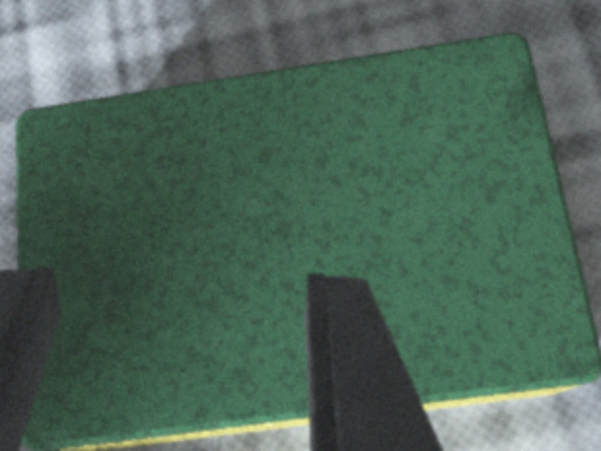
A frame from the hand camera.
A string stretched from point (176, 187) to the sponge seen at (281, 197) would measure 0.7 inches.
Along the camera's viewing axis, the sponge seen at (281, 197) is 5.2 inches out.
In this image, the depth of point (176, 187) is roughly 5.3 inches.
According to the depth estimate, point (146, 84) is 6.9 inches from the camera.
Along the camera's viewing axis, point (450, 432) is 5.9 inches out.
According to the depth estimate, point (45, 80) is 7.0 inches from the camera.
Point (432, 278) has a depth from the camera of 5.0 inches.
